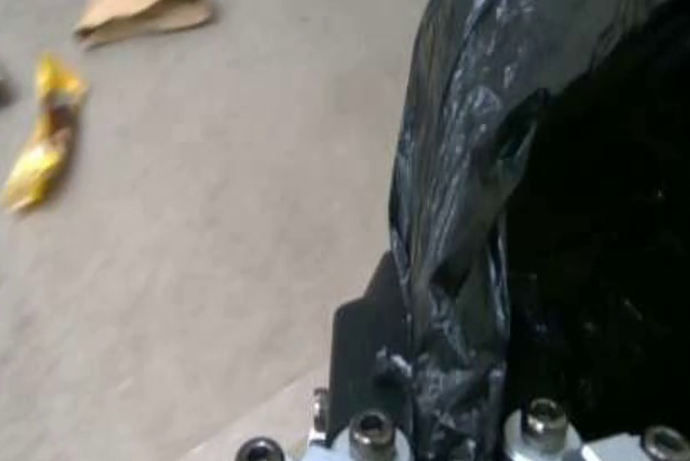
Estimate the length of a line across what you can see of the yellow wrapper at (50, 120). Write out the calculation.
True size ≈ 17.1 cm
Edges: (27, 206), (65, 67)
Apparent size = √((65 - 27)² + (206 - 67)²) = 144 px
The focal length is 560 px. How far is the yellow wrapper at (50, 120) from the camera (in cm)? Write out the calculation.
Depth = focal length × true size / apparent size = 560 × 17.1 / 144 = 66.5 cm
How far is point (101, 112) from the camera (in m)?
0.729
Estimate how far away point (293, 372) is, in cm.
50.5
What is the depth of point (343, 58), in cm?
70.6
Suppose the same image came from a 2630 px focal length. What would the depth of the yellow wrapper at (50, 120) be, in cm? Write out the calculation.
Depth = focal length × true size / apparent size = 2630 × 17.1 / 144 = 312.3 cm
